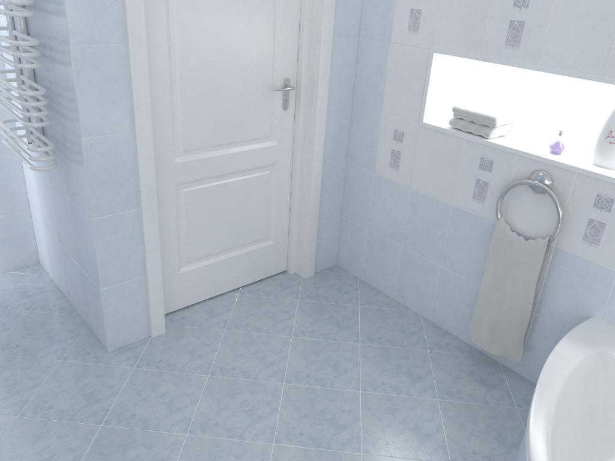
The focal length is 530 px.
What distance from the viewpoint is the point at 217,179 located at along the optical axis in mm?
2623

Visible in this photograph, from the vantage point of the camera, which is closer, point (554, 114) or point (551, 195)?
point (551, 195)

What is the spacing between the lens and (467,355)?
8.44 ft

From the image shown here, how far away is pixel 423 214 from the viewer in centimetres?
268

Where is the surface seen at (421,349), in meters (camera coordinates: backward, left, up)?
(-2.59, -0.55, -0.58)

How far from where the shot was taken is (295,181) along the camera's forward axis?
291 centimetres

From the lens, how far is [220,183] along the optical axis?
8.64ft

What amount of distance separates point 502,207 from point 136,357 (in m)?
1.77

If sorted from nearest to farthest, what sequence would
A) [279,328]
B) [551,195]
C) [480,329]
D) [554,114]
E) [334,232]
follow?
[551,195] → [554,114] → [480,329] → [279,328] → [334,232]

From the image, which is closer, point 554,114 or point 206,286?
point 554,114

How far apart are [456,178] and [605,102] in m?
0.67

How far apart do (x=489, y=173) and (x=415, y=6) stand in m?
0.83

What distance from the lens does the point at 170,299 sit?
8.83 ft

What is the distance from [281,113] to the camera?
2715mm

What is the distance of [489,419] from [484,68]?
1545 millimetres

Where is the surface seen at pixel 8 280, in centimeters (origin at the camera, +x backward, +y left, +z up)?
(-291, 163, -27)

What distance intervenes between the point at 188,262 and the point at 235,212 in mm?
351

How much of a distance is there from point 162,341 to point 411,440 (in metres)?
1.22

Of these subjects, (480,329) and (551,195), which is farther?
(480,329)

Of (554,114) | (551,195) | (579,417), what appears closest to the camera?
(579,417)

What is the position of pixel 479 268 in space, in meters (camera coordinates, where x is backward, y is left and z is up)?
(-2.50, -0.81, -0.18)

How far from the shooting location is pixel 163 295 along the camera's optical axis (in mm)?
2494

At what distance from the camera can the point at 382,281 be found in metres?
3.02
